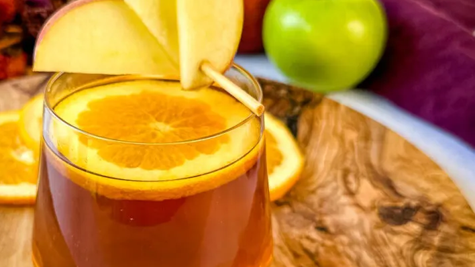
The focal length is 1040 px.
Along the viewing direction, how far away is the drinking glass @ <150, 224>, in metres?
I'd estimate 0.378 metres.
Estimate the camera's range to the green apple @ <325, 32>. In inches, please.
The depth is 23.6 inches.
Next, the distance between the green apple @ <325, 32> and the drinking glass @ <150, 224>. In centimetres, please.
Roughly 25.9 centimetres.
